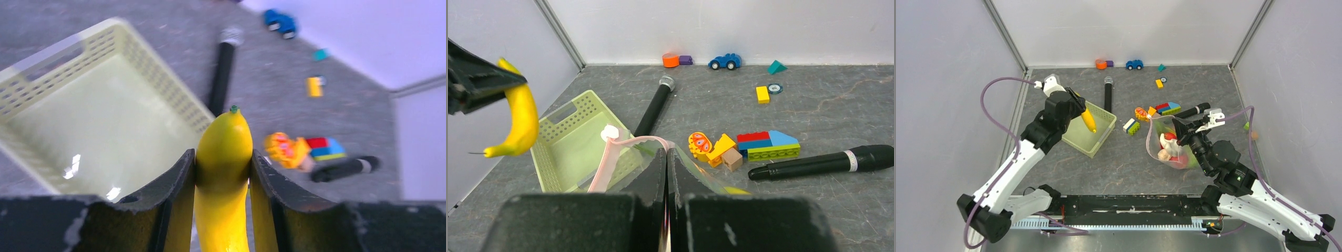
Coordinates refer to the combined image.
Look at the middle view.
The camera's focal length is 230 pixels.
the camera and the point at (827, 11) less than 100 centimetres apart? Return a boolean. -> true
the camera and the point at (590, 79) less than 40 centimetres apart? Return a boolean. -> false
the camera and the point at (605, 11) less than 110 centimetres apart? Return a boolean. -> true
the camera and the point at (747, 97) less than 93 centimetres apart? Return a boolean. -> true
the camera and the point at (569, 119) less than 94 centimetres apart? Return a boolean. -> true
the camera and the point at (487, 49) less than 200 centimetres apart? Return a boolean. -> true
